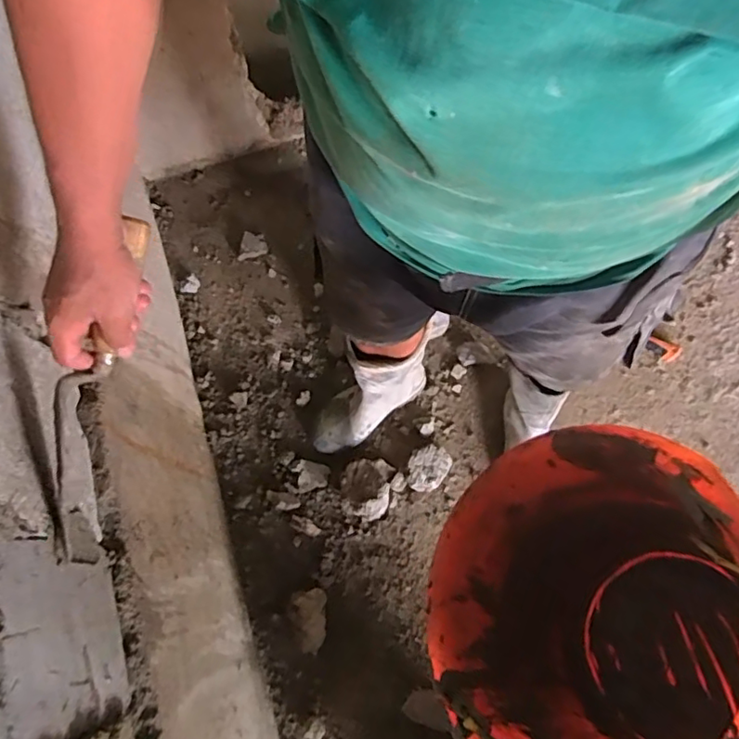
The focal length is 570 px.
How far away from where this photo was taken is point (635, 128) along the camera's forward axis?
233 mm

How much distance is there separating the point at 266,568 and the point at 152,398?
0.433 meters

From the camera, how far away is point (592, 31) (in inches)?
8.35

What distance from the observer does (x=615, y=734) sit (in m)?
0.542

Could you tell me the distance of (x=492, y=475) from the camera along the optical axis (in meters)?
0.554

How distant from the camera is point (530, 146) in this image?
250 mm

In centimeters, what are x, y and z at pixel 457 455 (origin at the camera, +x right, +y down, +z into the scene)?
(18.5, 18.1, 119.7)

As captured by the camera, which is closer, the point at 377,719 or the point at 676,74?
the point at 676,74

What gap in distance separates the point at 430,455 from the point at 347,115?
3.069 ft

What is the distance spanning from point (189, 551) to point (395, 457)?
468mm

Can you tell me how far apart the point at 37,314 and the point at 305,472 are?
65.0 centimetres

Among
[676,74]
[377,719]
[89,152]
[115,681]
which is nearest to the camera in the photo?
[676,74]

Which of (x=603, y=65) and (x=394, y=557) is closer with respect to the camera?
(x=603, y=65)

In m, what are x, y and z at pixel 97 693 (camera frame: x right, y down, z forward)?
(-0.251, 0.299, 0.525)

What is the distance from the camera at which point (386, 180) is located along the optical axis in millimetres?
316

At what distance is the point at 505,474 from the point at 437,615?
0.144 m

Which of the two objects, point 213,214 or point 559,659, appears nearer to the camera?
point 559,659

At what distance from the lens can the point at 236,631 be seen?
3.153ft

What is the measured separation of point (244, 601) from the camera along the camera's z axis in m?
1.078

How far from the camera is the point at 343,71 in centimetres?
27.9

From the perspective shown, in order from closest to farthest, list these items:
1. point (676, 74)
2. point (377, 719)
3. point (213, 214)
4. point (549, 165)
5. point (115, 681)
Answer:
1. point (676, 74)
2. point (549, 165)
3. point (115, 681)
4. point (377, 719)
5. point (213, 214)

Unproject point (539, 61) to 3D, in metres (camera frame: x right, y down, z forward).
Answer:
(0.066, -0.120, 0.221)

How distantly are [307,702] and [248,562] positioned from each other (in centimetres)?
27.1
